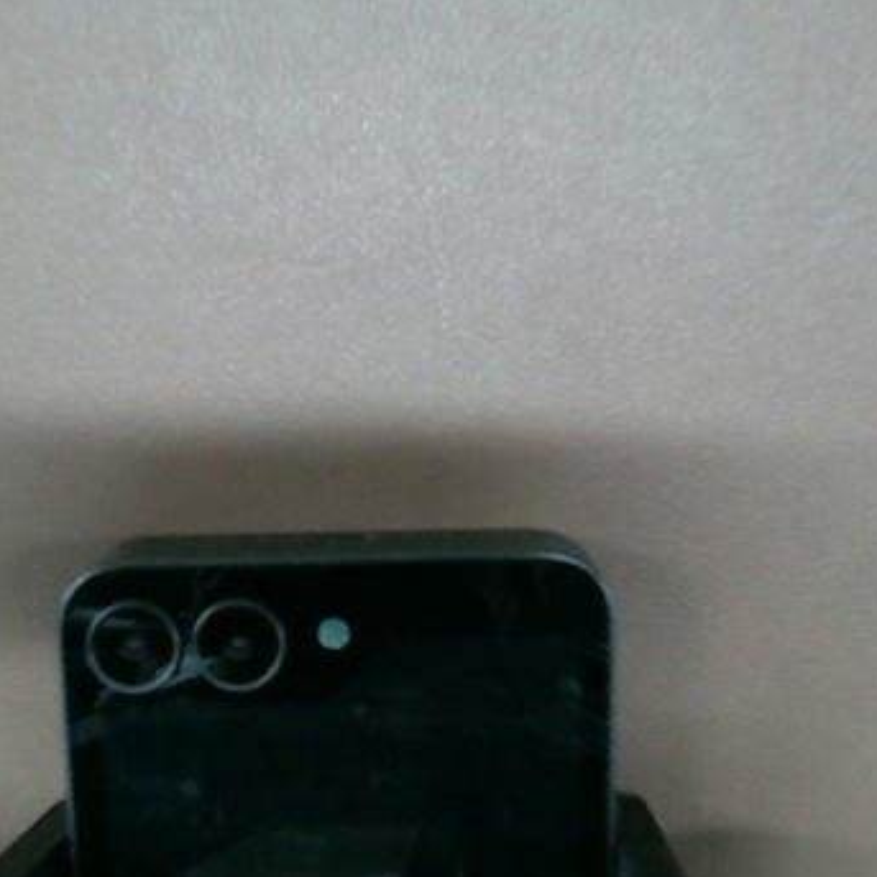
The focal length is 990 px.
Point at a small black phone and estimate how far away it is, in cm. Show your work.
Position in the image: (341, 737)
Opposite edges: (70, 793), (612, 793)
Apparent span = 612 - 70 = 542 px
True span ≈ 6.8 cm
Depth = focal length * true span / apparent span = 990 * 6.8 / 542 = 12.4 cm
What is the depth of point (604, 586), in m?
0.121
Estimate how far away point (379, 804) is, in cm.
12.4
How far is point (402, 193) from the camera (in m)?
0.129
